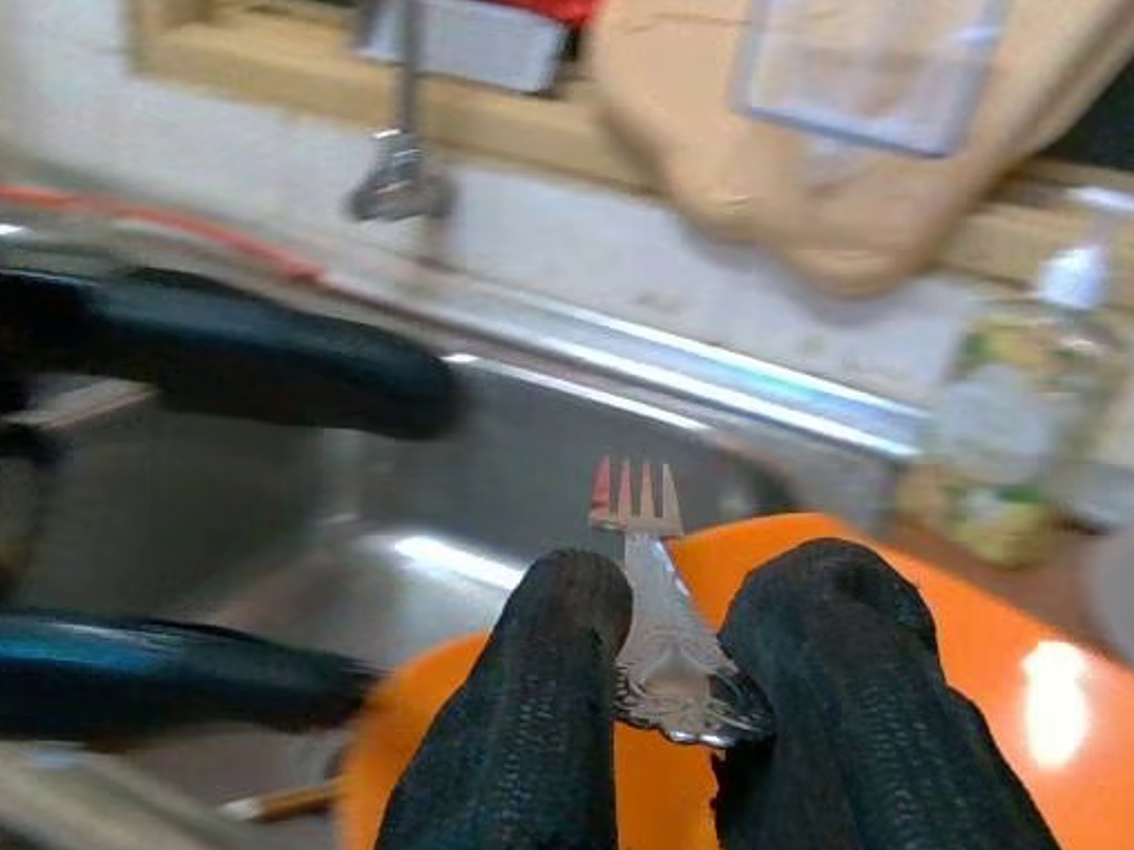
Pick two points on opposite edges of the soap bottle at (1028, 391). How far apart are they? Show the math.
Physical size: about 17.7 cm
Edges: (962, 544), (1116, 192)
Size in the image = sqrt((1116 - 962)^2 + (544 - 192)^2) = 384 px
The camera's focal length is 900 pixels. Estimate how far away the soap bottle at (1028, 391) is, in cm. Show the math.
Distance = focal length * physical size / size in the image = 900 * 17.7 / 384 = 41.5 cm
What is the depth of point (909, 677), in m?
0.071
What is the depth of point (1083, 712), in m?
0.254
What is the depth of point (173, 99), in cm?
71.8
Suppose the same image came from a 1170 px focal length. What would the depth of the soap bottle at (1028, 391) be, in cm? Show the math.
Distance = focal length * physical size / size in the image = 1170 * 17.7 / 384 = 53.9 cm
